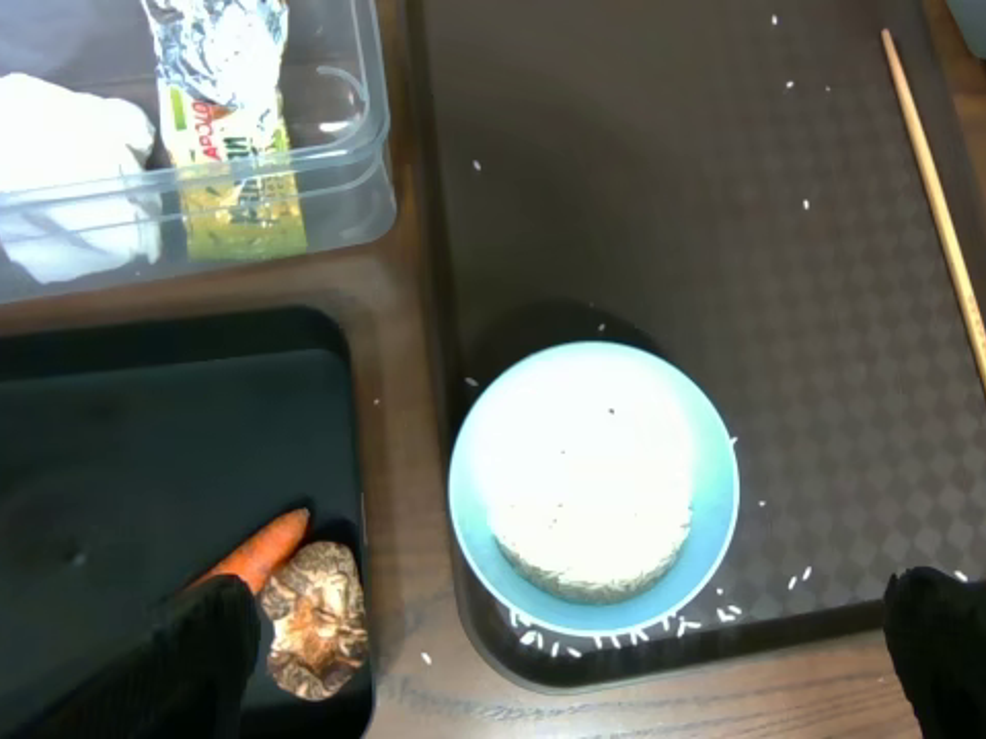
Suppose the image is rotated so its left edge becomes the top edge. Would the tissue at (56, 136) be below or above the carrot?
Above.

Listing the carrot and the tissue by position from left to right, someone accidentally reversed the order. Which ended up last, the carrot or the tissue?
The tissue.

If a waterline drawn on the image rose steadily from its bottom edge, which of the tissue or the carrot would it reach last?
The tissue.

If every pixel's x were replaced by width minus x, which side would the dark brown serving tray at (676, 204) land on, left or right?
Left.

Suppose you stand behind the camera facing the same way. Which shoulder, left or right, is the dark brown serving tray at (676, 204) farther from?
Left.

